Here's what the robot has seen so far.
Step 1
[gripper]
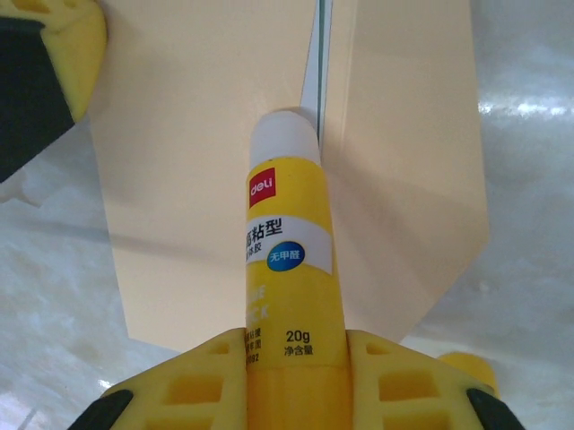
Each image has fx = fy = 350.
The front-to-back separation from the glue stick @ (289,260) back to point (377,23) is 2.3 cm.
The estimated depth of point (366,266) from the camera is 14.0 cm.
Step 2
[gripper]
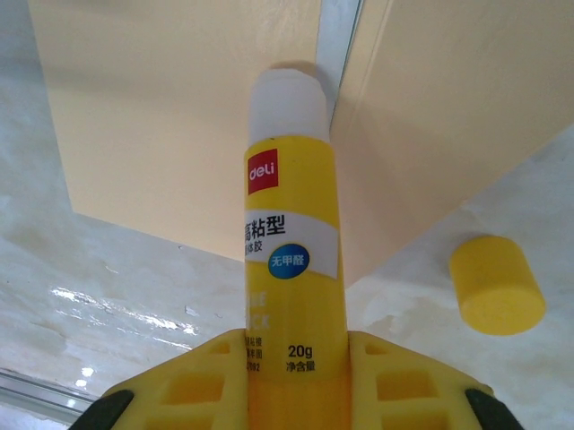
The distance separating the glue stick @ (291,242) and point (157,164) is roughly 8.2 cm.
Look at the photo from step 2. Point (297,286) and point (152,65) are 8.8 cm apart.
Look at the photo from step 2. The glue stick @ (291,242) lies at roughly 7.8 cm from the camera.
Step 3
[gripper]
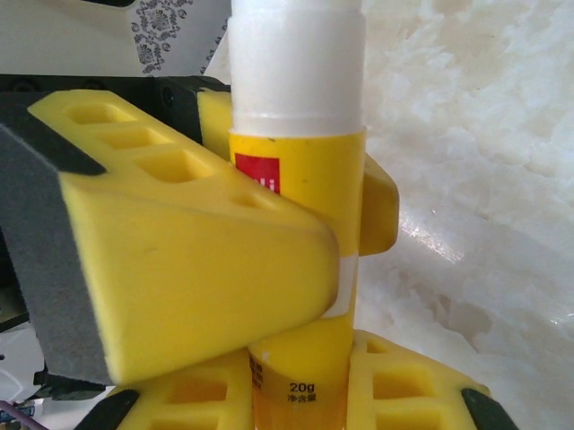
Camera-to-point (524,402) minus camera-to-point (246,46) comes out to 16.7 cm.
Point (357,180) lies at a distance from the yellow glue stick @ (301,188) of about 1.1 cm.
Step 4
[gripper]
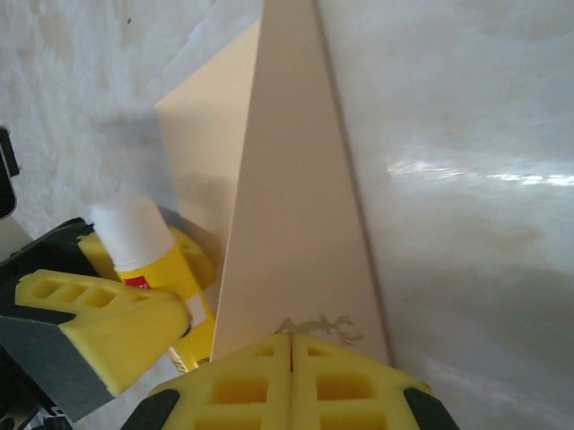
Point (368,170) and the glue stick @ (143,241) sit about 8.2 cm from each other.
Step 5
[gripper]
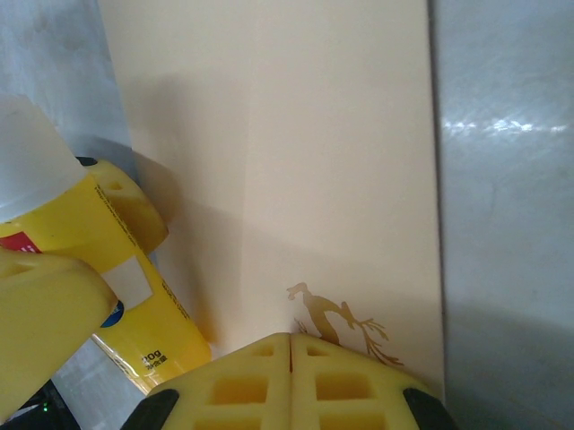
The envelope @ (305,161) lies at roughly 7.5 cm from the camera.
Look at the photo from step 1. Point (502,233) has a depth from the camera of 12.0 cm.
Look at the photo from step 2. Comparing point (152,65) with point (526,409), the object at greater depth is point (526,409).
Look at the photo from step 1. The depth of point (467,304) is 13.4 cm.
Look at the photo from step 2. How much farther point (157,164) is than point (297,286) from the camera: 6.1 cm.
